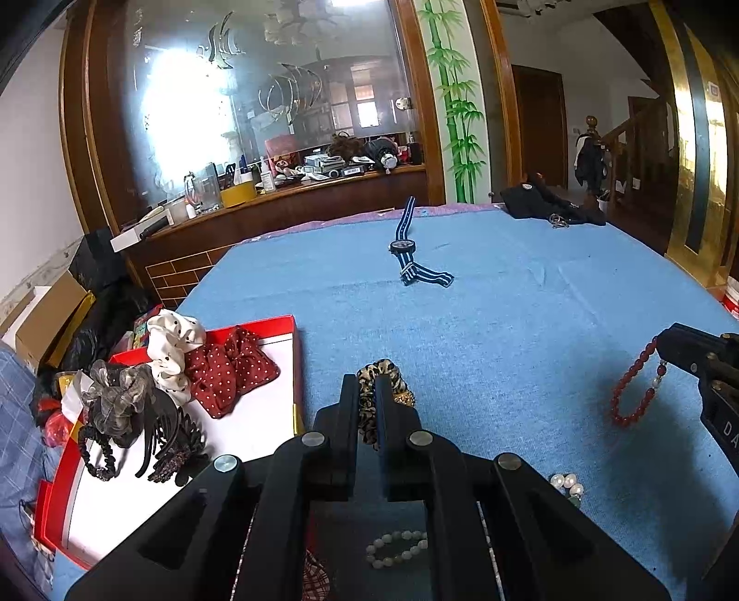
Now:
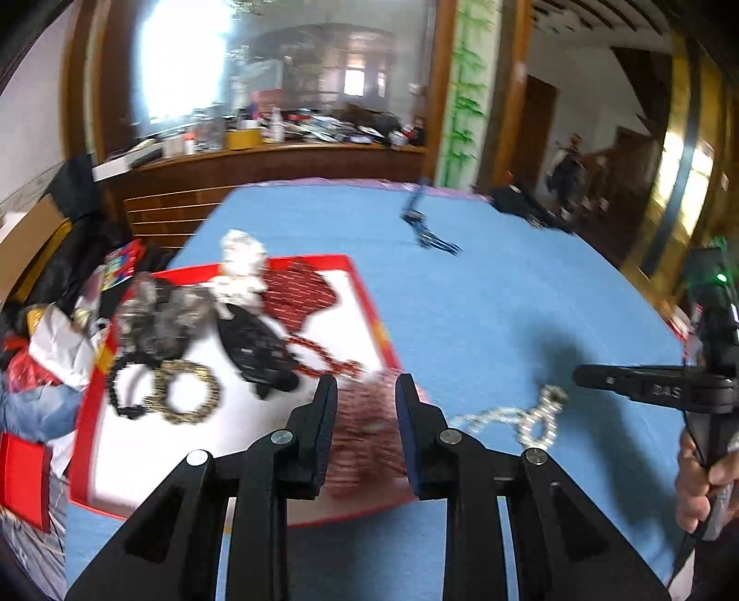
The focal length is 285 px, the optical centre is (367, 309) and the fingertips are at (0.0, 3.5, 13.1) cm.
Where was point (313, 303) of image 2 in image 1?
[244, 378]
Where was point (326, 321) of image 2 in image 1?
[255, 398]
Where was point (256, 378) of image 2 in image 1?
[165, 465]
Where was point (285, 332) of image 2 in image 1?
[207, 415]
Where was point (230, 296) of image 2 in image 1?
[156, 379]
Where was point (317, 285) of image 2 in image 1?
[250, 358]
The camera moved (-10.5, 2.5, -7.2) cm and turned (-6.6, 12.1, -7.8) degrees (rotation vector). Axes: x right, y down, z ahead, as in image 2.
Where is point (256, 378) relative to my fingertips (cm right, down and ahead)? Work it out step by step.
Match in image 1: (165, 465)
Lens distortion: too large to triangulate
Depth by eye ≈ 19.5 cm
Right of the camera ≈ -8.2 cm
Down from the camera ≈ 5.1 cm
Offset = (right, down, depth) − fingertips = (-8.2, 5.1, 19.5) − (0.0, 3.5, 13.1) = (-8.2, 1.6, 6.4) cm
Between the fingers? no
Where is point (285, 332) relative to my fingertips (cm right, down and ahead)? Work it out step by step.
Match in image 1: (207, 415)
Lens distortion: too large to triangulate
Depth by eye ≈ 25.2 cm
Right of the camera ≈ -7.5 cm
Down from the camera ≈ 2.1 cm
Offset = (right, down, depth) − fingertips = (-7.5, 2.1, 25.2) − (0.0, 3.5, 13.1) = (-7.5, -1.4, 12.1) cm
Between the fingers? no
